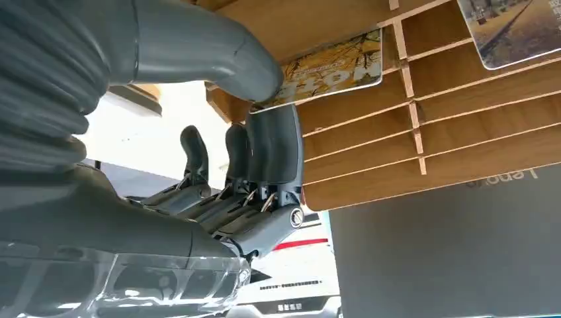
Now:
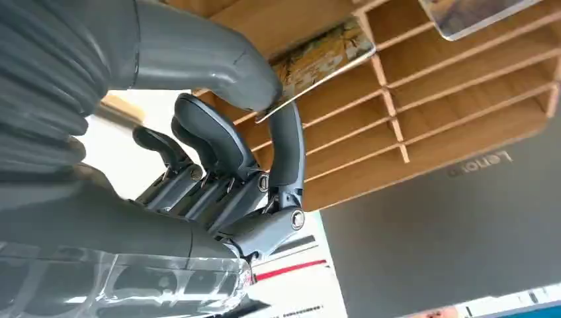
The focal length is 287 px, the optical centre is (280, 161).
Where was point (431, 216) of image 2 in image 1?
[441, 227]
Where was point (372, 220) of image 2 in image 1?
[380, 223]
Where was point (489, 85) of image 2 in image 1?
[527, 106]
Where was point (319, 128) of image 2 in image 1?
[339, 132]
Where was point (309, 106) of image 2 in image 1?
[330, 110]
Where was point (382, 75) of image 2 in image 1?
[411, 86]
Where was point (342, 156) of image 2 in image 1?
[358, 161]
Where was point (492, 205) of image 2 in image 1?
[508, 224]
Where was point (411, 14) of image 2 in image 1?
[453, 26]
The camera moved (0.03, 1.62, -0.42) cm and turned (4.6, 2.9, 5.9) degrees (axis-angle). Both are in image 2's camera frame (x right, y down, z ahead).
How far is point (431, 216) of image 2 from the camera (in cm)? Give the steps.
Match in image 1: (441, 227)
Lens distortion: small
Corrected for the turn = (441, 227) rotated by (-4.6, -2.9, -5.9) degrees = (432, 233)
Parallax in y = 233 - 216 = 17 px
Pixels from centre = 233 - 161 = 72 px
Depth = (focal length × move down - pixels from centre × move ahead) / parallax = (287 × 1.62 - 72 × (-0.42)) / 17 = (464.94 - (-30.24)) / 17 = 495.18 / 17 = 29.1 cm
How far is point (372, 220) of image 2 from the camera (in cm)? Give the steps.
Match in image 1: (380, 223)
Lens distortion: small
Corrected for the turn = (380, 223) rotated by (-4.6, -2.9, -5.9) degrees = (373, 236)
Parallax in y = 236 - 220 = 16 px
Pixels from centre = 236 - 161 = 75 px
Depth = (focal length × move down - pixels from centre × move ahead) / parallax = (287 × 1.62 - 75 × (-0.42)) / 16 = (464.94 - (-31.5)) / 16 = 496.44 / 16 = 31.0 cm
